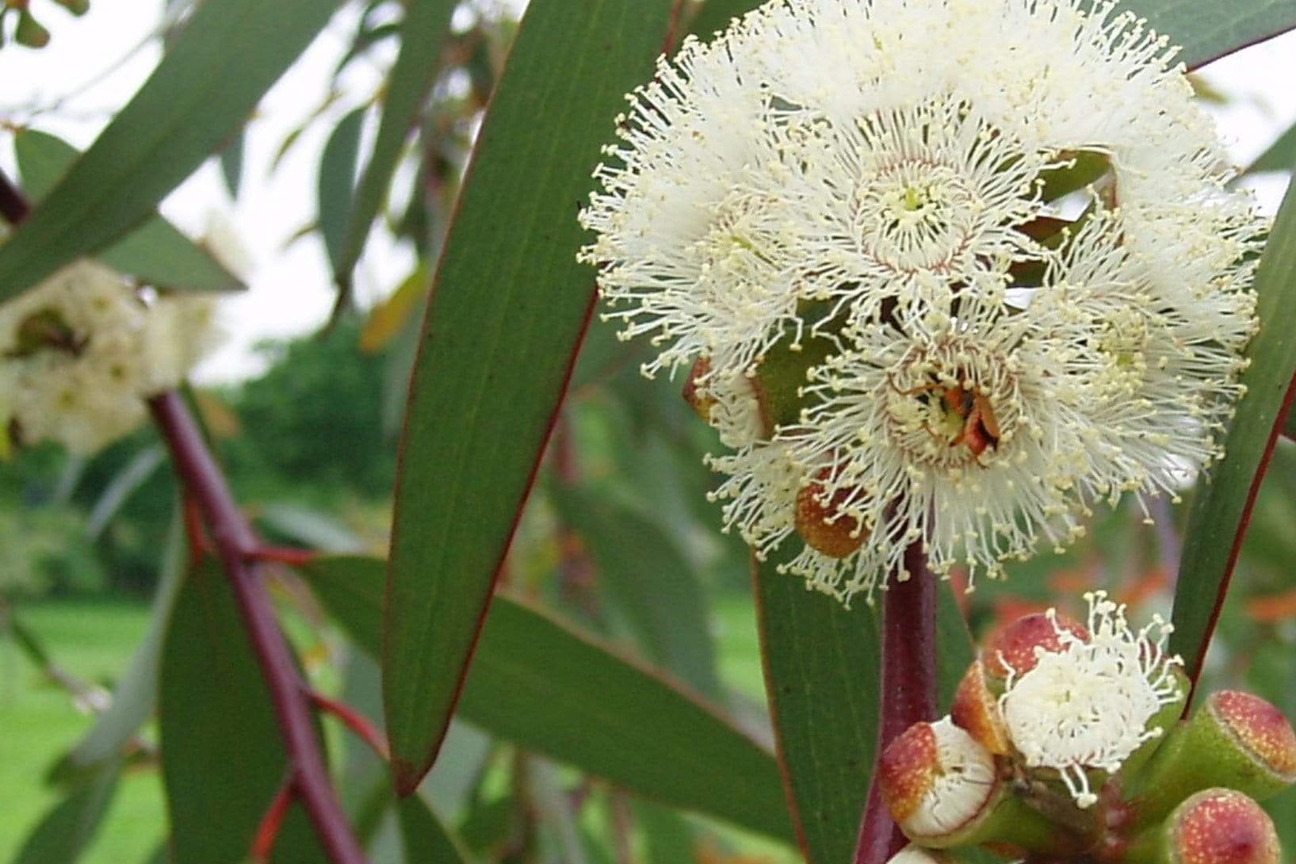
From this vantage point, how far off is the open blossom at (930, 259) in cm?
14.5 cm.

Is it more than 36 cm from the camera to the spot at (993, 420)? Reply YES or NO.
NO.

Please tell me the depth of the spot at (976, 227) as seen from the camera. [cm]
14.6 cm.

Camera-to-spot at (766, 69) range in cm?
15.1 cm.

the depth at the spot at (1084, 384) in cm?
14.9 cm.

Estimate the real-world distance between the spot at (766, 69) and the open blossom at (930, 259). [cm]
1.5 cm.

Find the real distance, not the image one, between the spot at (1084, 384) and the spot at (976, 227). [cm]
1.0 cm.

